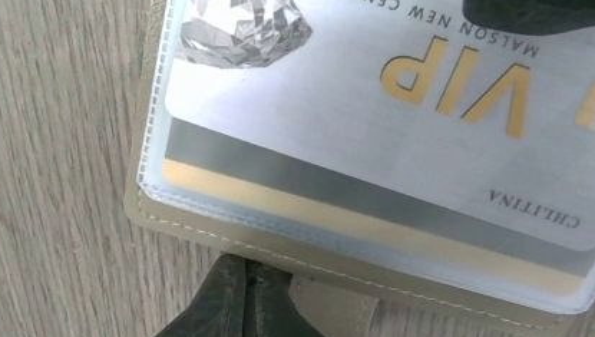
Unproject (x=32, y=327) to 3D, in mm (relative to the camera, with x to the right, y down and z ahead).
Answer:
(-73, 44, 165)

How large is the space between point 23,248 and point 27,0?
63 millimetres

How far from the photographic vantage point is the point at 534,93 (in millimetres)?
107

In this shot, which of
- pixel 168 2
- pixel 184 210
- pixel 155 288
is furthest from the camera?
pixel 155 288

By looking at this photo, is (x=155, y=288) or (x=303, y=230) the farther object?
(x=155, y=288)

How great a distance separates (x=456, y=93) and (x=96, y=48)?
0.071m

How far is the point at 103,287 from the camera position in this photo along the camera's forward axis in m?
0.155

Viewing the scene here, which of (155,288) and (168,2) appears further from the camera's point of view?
(155,288)

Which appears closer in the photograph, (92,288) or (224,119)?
(224,119)

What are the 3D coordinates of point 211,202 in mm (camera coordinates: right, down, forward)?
(-17, 7, 124)

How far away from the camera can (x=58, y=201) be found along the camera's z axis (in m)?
0.144

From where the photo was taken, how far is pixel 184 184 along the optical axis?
12.3 centimetres

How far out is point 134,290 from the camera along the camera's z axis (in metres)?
0.155

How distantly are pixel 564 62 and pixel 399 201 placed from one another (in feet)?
0.120

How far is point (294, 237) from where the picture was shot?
0.127m

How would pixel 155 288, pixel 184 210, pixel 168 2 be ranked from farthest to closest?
pixel 155 288 > pixel 184 210 > pixel 168 2

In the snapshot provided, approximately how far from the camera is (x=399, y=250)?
0.409 feet

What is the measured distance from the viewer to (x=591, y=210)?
11.6 cm

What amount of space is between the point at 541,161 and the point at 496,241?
0.059ft

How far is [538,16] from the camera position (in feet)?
0.297

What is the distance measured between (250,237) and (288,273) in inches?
0.54

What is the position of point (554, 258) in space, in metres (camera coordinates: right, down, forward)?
(0.049, 0.018, 0.121)
